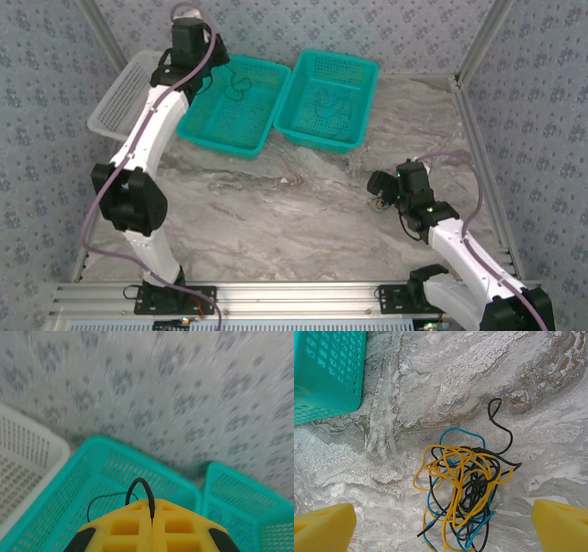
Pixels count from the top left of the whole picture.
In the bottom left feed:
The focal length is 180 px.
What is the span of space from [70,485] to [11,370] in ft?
0.714

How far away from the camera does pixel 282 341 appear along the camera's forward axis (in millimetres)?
235

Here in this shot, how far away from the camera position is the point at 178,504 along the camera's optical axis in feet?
1.313

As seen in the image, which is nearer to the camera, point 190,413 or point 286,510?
point 190,413

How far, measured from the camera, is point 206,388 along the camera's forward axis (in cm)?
29.6

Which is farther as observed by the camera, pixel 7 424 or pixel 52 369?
pixel 7 424

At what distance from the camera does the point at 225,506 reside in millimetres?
499

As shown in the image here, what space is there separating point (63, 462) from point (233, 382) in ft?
1.027

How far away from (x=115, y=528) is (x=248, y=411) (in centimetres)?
33.5

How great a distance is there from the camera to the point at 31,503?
25.9cm

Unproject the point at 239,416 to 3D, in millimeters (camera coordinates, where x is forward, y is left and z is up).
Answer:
(337, -169, 48)

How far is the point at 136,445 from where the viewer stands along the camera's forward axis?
0.426 meters

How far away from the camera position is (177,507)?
3.15 inches

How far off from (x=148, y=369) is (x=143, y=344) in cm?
3.6

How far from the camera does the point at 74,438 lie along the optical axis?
1.378ft

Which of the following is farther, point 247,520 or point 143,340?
point 247,520

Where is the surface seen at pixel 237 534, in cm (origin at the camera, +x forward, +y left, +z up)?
(46.4, -23.0, -24.0)
